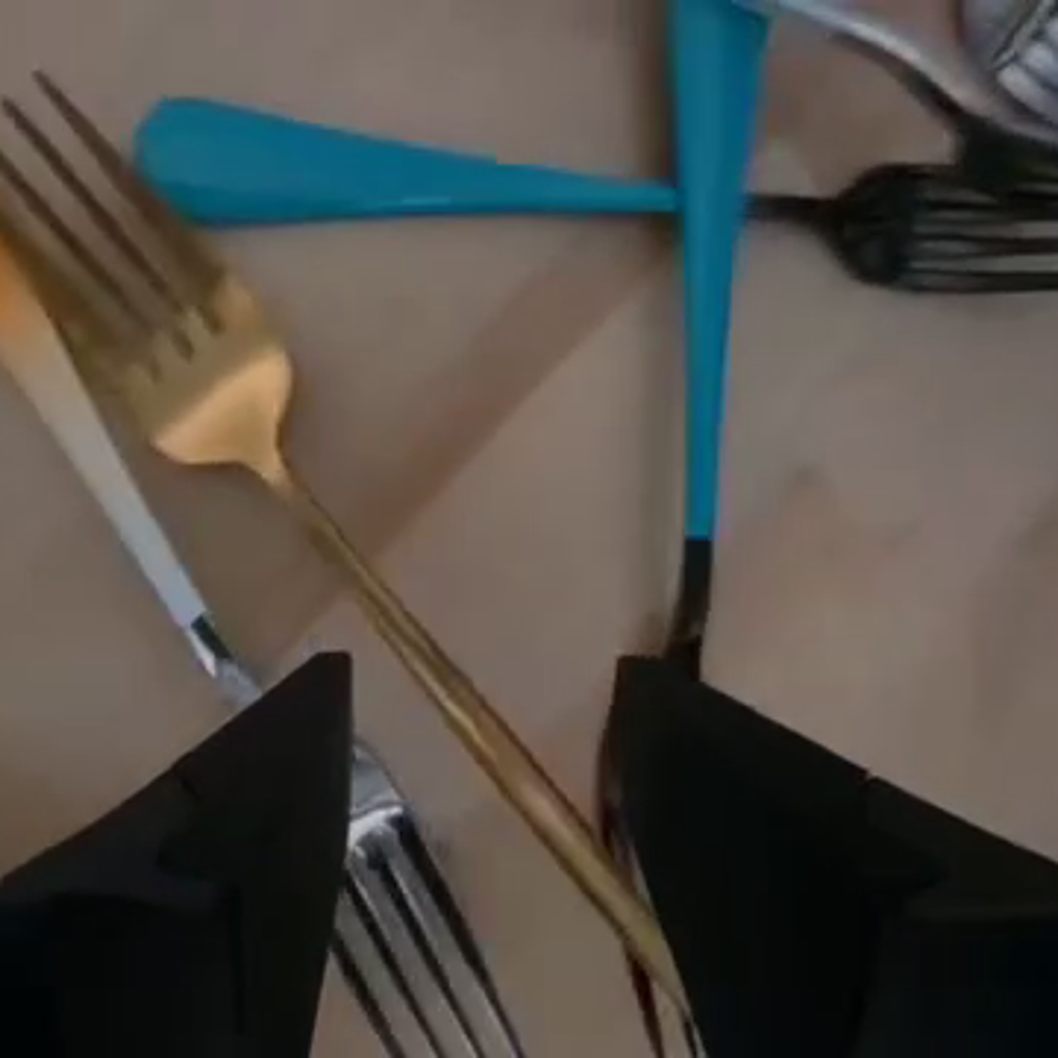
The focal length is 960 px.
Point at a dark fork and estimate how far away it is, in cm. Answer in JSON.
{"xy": [921, 233], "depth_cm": 17.0}
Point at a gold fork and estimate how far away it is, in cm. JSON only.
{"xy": [171, 339], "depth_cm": 15.3}
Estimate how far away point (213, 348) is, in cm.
15.4
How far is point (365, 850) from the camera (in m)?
0.176
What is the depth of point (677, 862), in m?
0.086
